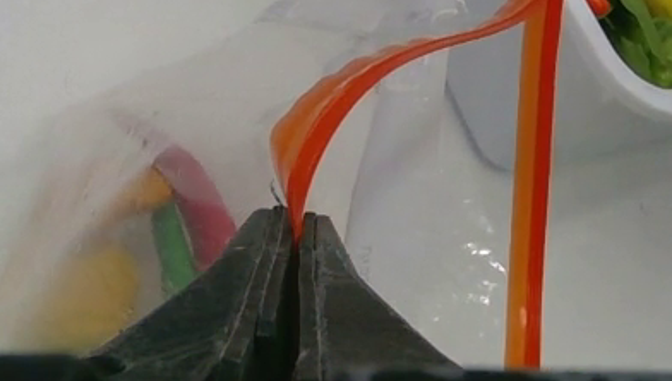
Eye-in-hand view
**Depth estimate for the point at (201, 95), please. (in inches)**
Approx. 16.9 in

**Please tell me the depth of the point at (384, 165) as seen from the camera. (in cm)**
Approx. 45.2 cm

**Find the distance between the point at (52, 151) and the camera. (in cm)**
Approx. 38.4 cm

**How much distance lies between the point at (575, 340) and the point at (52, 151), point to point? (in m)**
Approx. 0.331 m

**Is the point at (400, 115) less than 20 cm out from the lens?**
No

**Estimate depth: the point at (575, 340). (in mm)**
Approx. 475 mm

